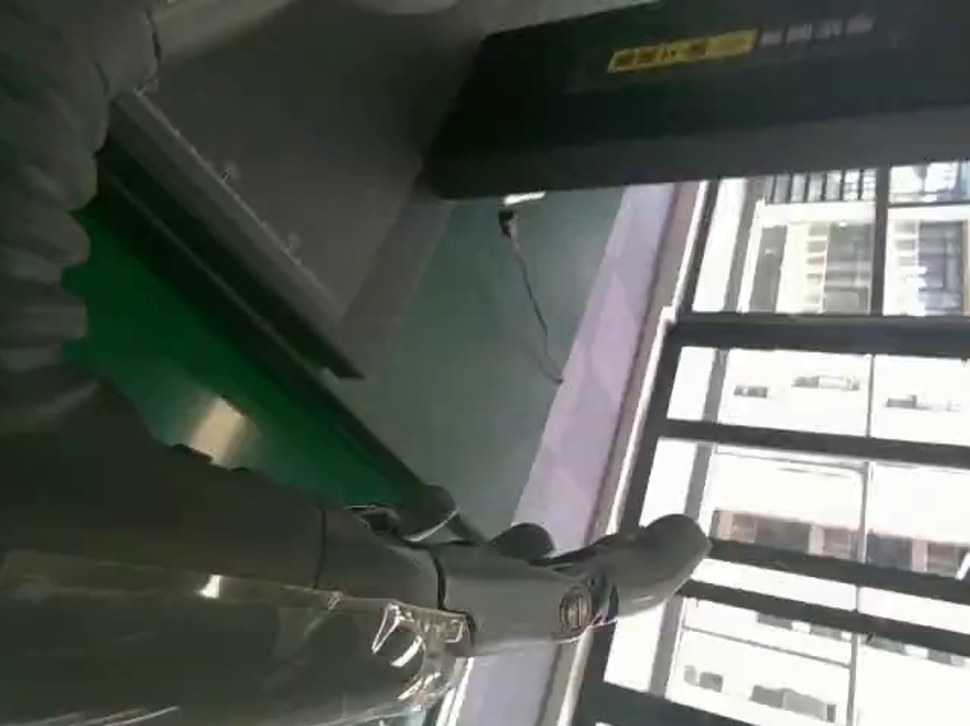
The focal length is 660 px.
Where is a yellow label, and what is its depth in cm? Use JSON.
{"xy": [689, 52], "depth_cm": 41.8}
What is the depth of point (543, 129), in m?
0.433
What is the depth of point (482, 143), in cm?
45.0
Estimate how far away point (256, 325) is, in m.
0.369
